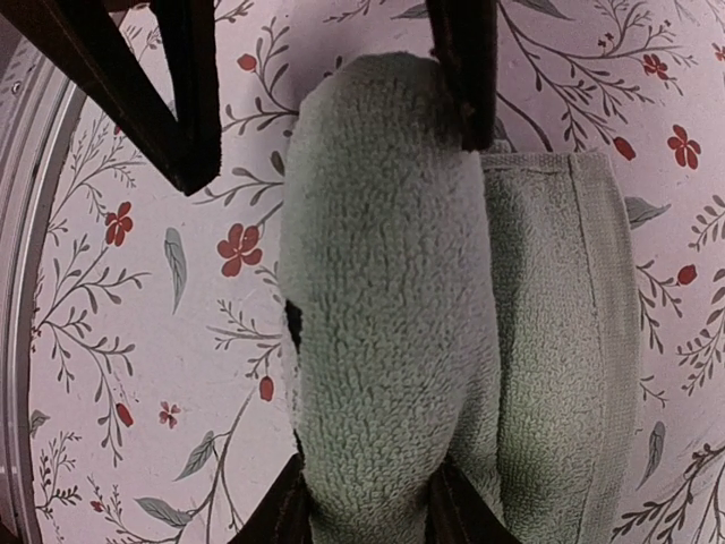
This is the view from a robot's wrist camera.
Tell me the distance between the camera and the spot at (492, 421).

around 8.6 cm

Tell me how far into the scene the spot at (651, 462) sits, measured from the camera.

around 9.6 cm

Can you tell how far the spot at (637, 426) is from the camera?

around 9.9 cm

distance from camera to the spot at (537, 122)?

around 11.6 cm

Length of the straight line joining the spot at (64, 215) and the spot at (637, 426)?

around 25.5 cm

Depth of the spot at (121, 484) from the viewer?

around 12.8 cm

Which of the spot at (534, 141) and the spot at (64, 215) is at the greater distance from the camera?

the spot at (64, 215)

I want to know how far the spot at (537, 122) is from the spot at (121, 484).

around 21.9 cm

